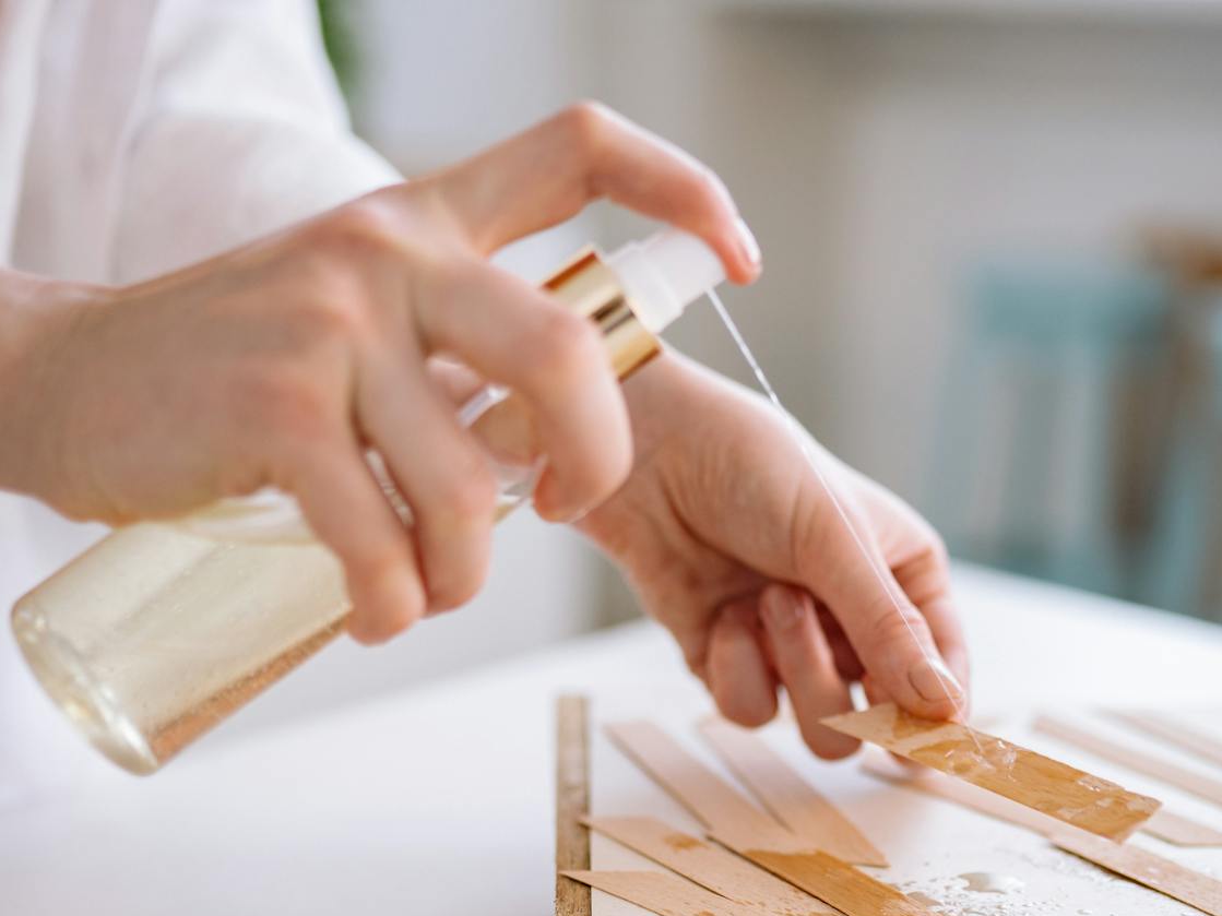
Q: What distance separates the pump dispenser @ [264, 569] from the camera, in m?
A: 0.514m
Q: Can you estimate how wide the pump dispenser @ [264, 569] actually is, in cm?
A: 3.3cm
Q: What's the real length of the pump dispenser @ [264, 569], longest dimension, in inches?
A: 6.3in
